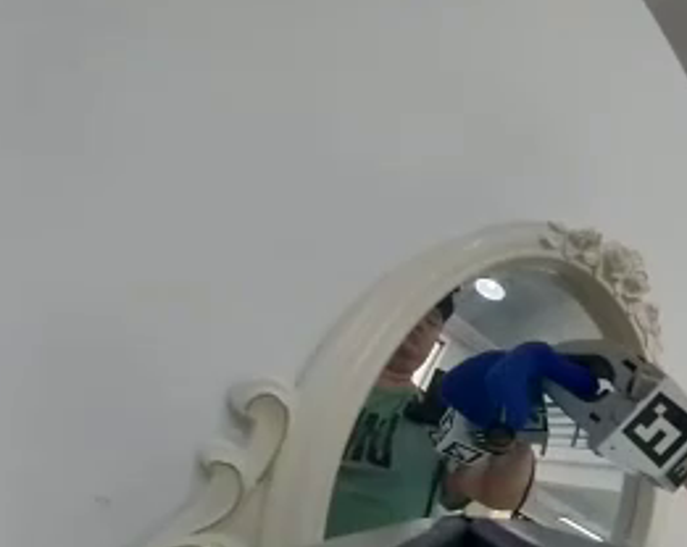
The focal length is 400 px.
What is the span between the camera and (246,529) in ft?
0.901

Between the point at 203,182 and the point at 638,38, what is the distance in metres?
1.310

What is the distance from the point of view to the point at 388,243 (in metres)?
0.421

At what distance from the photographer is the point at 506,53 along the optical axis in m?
0.595

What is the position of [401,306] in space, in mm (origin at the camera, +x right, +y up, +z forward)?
(52, -30, 361)

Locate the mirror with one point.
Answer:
(504, 416)

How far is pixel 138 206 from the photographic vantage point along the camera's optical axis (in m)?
0.356

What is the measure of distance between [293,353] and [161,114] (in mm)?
262

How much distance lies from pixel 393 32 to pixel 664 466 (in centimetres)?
59.7

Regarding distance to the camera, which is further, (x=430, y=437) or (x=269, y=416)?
(x=430, y=437)

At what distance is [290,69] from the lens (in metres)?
0.443

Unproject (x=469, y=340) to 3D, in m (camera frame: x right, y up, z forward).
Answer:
(0.141, -0.076, 0.429)

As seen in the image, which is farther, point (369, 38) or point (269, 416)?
point (369, 38)

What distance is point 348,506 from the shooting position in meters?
0.331

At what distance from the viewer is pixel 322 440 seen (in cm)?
30.5

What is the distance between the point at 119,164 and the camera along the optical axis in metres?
0.361

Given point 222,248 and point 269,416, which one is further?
point 222,248

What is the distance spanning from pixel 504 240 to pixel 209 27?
0.409 metres
